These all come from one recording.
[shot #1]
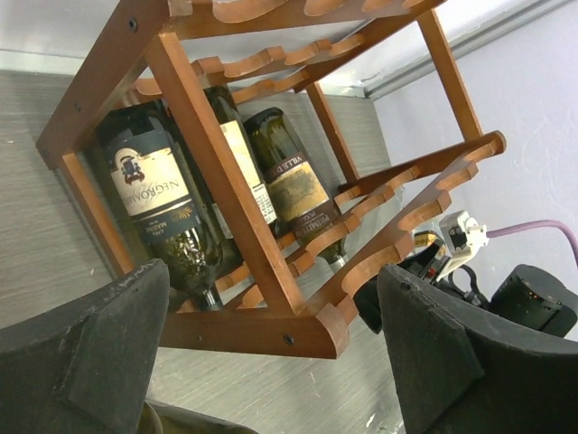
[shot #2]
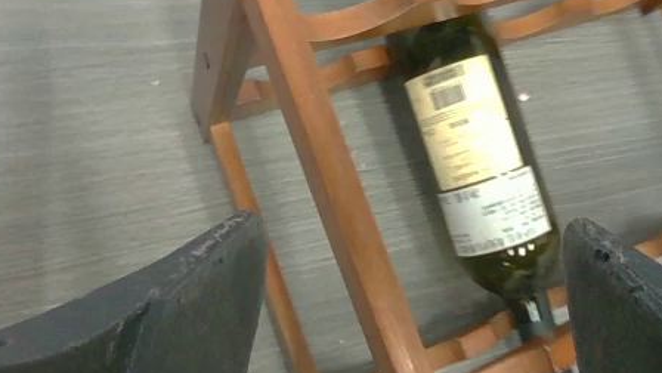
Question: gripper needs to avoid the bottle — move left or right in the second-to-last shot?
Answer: right

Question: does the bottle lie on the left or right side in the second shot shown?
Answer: right

